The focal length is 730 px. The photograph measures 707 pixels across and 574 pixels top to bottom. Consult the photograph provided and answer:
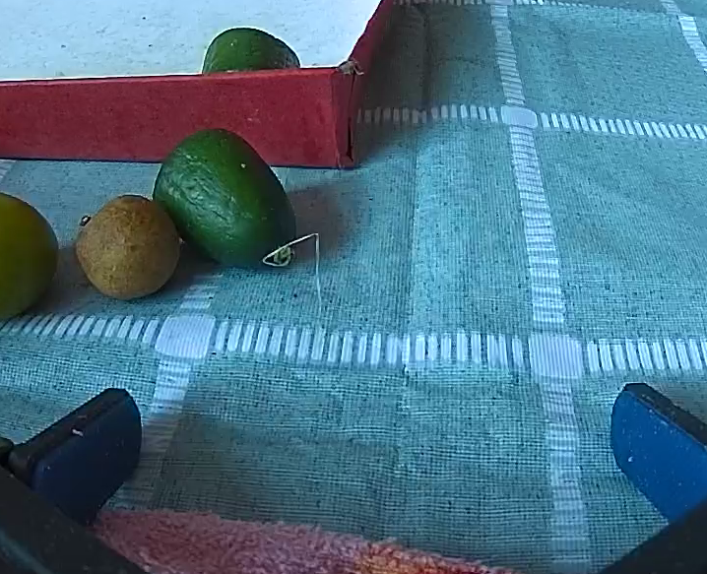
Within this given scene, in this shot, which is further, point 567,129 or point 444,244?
point 567,129

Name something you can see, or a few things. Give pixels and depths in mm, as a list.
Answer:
- oval green fruit [224,195]: 184 mm
- pink towel [337,549]: 114 mm

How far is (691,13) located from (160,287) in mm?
290

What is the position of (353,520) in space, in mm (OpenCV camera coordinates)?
(0, 47, 143)

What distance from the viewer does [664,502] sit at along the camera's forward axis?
11.2 centimetres

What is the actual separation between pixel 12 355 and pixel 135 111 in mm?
86

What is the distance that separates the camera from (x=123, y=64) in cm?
28.7

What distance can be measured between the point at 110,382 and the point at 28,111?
0.11m

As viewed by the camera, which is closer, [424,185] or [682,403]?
[682,403]

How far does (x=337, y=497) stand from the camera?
0.480ft

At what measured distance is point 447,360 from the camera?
0.563 ft

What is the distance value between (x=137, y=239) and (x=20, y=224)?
33 millimetres

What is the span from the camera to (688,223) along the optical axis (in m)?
0.20

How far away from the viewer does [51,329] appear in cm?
18.1

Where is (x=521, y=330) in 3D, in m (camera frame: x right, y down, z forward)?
(0.041, 0.011, 0.178)

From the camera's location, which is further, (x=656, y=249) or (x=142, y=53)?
(x=142, y=53)

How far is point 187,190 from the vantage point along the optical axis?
186mm

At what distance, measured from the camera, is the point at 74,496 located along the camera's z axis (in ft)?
0.34
